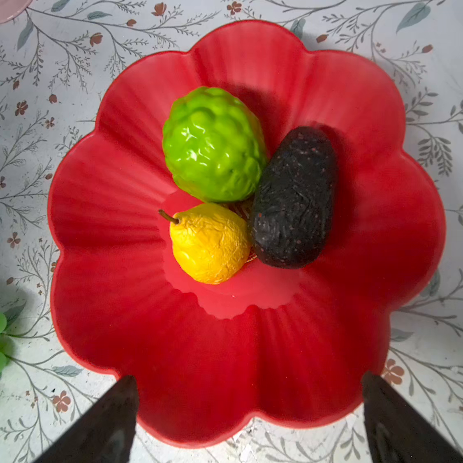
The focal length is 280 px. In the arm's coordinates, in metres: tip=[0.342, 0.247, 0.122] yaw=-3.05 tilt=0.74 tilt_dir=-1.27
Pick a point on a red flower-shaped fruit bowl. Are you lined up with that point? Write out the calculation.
Red flower-shaped fruit bowl: pixel (265, 345)
Spot straight below the gripper: (275, 353)
Gap right in the picture: about -0.008 m
Gap up in the picture: about 0.005 m
Picture right, in the arm's axes = (cos(yaw), sin(yaw)) = (cos(-3.05), sin(-3.05)) = (-0.996, -0.091)
Picture up, in the arm's axes = (-sin(yaw), cos(yaw)) = (0.091, -0.996)
Move = gap right * picture right + gap up * picture up = -0.008 * (-0.996, -0.091) + 0.005 * (0.091, -0.996) = (0.008, -0.004) m
New position = tip + move = (0.342, 0.247) + (0.008, -0.004) = (0.350, 0.243) m
Distance to move = sqrt(0.008^2 + (-0.004)^2) = 0.009 m
Lined up (within 0.02 m)? 0.009 < 0.02, so yes
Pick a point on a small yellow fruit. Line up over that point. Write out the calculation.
Small yellow fruit: pixel (210, 240)
Spot straight below the gripper: (275, 353)
Gap right in the picture: about -0.035 m
Gap up in the picture: about 0.064 m
Picture right, in the arm's axes = (cos(yaw), sin(yaw)) = (cos(-3.05), sin(-3.05)) = (-0.996, -0.091)
Picture up, in the arm's axes = (-sin(yaw), cos(yaw)) = (0.091, -0.996)
Move = gap right * picture right + gap up * picture up = -0.035 * (-0.996, -0.091) + 0.064 * (0.091, -0.996) = (0.041, -0.061) m
New position = tip + move = (0.342, 0.247) + (0.041, -0.061) = (0.383, 0.186) m
Distance to move = sqrt(0.041^2 + (-0.061)^2) = 0.073 m
Already lined up (within 0.02 m)? 0.073 >= 0.02, so no
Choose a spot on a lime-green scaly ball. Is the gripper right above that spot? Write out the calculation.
Lime-green scaly ball: pixel (213, 135)
Spot straight below the gripper: (275, 353)
Gap right in the picture: about -0.028 m
Gap up in the picture: about 0.117 m
Picture right, in the arm's axes = (cos(yaw), sin(yaw)) = (cos(-3.05), sin(-3.05)) = (-0.996, -0.091)
Picture up, in the arm's axes = (-sin(yaw), cos(yaw)) = (0.091, -0.996)
Move = gap right * picture right + gap up * picture up = -0.028 * (-0.996, -0.091) + 0.117 * (0.091, -0.996) = (0.039, -0.114) m
New position = tip + move = (0.342, 0.247) + (0.039, -0.114) = (0.381, 0.133) m
Distance to move = sqrt(0.039^2 + (-0.114)^2) = 0.120 m
Lined up (within 0.02 m)? 0.120 >= 0.02, so no
